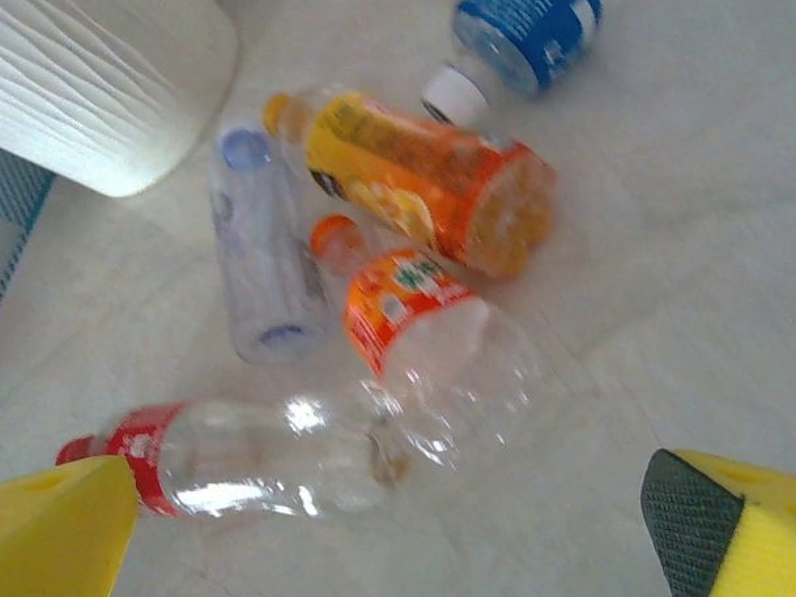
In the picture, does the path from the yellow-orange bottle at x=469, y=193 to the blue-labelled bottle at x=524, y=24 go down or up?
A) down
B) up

B

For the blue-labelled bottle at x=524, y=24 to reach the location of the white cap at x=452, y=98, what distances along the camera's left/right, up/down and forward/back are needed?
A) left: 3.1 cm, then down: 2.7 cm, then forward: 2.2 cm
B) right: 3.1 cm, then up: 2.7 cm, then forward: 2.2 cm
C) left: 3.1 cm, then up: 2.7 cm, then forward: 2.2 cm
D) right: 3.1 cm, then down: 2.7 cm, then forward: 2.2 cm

A

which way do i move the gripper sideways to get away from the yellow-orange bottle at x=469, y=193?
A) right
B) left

B

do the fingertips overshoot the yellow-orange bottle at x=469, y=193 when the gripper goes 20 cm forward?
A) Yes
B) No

A

